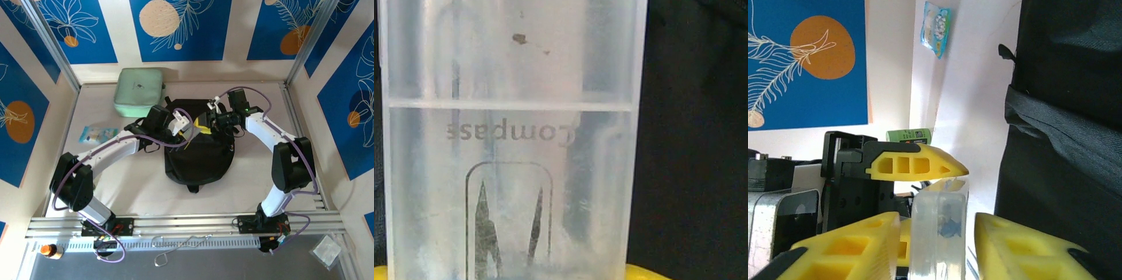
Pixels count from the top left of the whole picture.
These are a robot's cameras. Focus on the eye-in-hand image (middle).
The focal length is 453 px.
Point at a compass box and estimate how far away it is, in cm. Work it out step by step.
Position in the image: (509, 139)
Opposite edges: (383, 127), (636, 127)
Size in the image = 636 - 383 = 253 px
True size ≈ 3.9 cm
Distance from the camera = focal length × true size / size in the image = 453 × 3.9 / 253 = 7.0 cm
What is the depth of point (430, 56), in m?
0.07
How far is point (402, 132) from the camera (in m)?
0.07
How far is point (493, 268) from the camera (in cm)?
7.2
